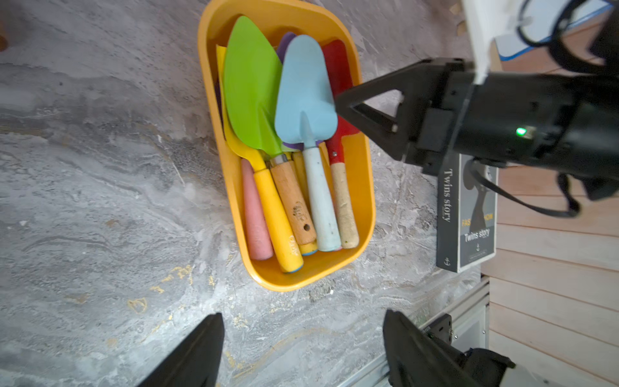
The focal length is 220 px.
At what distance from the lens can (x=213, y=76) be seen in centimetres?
17.4

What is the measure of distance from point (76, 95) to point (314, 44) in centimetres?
20.1

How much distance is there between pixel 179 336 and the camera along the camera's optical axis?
218 mm

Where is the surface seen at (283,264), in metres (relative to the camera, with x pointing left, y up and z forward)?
(0.020, -0.063, 0.219)

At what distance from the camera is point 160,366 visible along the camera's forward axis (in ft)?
0.215

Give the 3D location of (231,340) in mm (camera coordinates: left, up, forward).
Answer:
(81, -150, 244)

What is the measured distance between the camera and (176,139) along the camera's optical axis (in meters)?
0.207

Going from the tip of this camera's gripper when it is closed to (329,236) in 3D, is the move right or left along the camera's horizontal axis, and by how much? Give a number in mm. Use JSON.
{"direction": "right", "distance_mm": 26}

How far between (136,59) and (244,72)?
0.098 meters

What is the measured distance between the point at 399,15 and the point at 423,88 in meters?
0.294

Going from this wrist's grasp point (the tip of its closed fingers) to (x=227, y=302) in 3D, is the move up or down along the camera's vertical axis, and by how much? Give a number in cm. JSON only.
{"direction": "down", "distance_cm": 5.7}

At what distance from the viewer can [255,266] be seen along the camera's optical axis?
0.640ft

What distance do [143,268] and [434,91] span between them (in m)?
0.277

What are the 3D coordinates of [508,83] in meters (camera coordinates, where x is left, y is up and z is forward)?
(-0.132, 0.069, 0.139)

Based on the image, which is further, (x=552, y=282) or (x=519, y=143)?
(x=552, y=282)

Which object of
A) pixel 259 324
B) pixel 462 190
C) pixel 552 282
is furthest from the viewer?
pixel 552 282

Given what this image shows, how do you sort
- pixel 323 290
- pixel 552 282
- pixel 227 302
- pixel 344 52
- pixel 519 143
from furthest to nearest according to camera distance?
pixel 552 282 > pixel 323 290 > pixel 227 302 > pixel 344 52 > pixel 519 143

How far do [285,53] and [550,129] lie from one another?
19.7 cm

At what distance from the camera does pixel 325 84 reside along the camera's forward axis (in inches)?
8.55

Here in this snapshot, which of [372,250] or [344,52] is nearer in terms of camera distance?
[344,52]

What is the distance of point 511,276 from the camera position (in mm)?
555

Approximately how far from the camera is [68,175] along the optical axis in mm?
171

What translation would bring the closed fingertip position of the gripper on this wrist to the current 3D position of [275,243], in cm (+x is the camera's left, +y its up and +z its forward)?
(2.8, 0.7, 12.2)

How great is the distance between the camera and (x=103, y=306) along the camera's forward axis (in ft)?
0.613

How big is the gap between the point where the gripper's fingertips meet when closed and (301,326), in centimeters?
22.5

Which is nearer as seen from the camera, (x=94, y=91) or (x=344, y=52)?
(x=94, y=91)

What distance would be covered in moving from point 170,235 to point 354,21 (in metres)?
0.349
